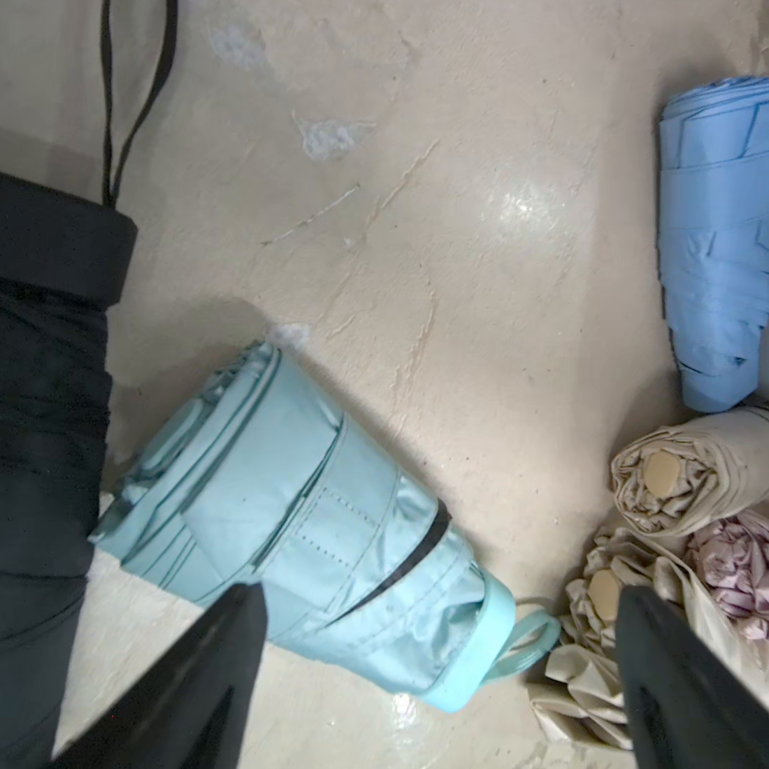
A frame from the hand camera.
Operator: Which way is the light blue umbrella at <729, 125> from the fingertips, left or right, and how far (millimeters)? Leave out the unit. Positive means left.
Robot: -134
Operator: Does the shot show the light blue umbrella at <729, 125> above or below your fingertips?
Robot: above
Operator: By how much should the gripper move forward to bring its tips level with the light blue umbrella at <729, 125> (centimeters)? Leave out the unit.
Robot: 17.7
